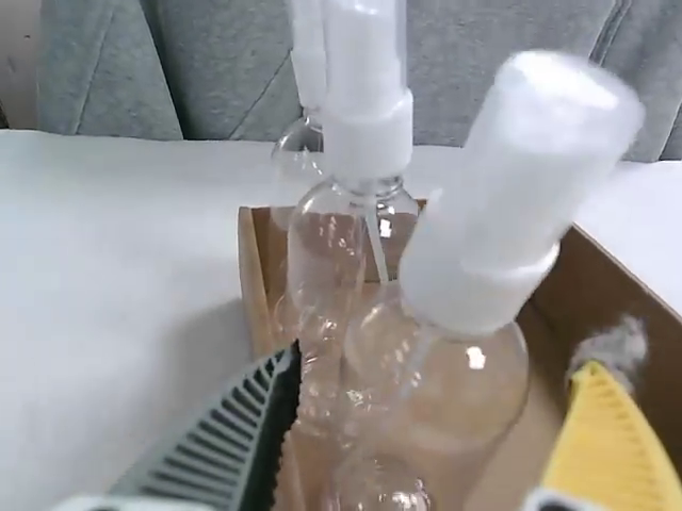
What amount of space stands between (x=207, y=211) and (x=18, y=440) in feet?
0.589

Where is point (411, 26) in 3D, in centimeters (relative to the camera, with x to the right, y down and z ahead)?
(5.3, -17.5, 36.5)

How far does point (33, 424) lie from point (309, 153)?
0.154m

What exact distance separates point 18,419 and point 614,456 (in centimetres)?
21.0

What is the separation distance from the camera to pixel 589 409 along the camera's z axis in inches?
3.59

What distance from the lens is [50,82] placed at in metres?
0.383

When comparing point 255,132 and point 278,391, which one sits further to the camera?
point 255,132

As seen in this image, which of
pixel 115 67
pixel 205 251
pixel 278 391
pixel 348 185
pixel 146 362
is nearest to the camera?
pixel 278 391

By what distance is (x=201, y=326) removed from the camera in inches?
9.61

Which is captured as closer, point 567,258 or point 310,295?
point 310,295

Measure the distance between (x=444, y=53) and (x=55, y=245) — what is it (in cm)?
31.1

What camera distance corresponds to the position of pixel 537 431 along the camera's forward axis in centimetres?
21.1

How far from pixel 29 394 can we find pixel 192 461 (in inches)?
6.32

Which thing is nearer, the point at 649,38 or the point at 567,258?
the point at 567,258

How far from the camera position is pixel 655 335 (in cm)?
19.5

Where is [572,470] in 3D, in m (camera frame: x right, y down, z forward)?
(0.036, 0.033, 0.076)

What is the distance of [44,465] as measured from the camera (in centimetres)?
17.8

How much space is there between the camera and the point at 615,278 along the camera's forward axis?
21.5 centimetres

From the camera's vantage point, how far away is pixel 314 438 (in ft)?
0.604

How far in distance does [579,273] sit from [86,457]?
23.0 centimetres

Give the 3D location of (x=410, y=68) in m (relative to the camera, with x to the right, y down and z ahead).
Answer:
(0.056, -0.154, 0.392)

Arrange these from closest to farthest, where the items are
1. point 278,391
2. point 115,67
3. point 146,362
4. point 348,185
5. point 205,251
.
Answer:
1. point 278,391
2. point 348,185
3. point 146,362
4. point 205,251
5. point 115,67

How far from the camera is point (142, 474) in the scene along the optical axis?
0.080 m
